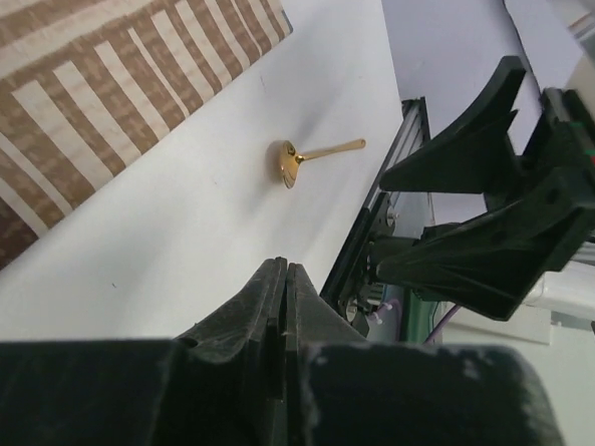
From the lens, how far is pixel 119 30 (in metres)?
0.198

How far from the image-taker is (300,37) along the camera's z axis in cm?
34.5

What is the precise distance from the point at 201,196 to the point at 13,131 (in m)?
0.112

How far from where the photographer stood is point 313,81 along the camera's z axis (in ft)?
1.211

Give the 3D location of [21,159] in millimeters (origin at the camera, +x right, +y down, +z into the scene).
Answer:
(-114, -26, 162)

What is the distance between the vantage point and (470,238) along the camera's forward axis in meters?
0.209

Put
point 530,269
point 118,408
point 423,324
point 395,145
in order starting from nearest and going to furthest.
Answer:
point 118,408
point 530,269
point 395,145
point 423,324

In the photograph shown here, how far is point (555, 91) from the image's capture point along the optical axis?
221mm

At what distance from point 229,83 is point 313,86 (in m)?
0.131

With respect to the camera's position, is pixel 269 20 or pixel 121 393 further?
pixel 269 20

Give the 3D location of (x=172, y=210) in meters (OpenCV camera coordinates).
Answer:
(-0.075, -0.007, 0.236)

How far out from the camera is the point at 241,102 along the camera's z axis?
283 mm

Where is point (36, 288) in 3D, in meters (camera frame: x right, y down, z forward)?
(-0.116, 0.029, 0.173)

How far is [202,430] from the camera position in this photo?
0.044 m

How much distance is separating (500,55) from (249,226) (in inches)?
20.23

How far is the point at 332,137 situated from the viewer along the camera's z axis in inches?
16.13

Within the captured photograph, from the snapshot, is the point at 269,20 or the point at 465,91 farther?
the point at 465,91

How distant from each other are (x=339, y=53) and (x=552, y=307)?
0.343 metres

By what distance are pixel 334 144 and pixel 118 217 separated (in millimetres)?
261

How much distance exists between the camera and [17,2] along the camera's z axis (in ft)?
0.525

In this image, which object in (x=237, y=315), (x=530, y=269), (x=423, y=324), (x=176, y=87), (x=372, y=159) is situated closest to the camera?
(x=237, y=315)

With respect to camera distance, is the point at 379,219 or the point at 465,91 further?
the point at 465,91

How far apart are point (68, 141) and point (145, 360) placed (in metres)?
0.178
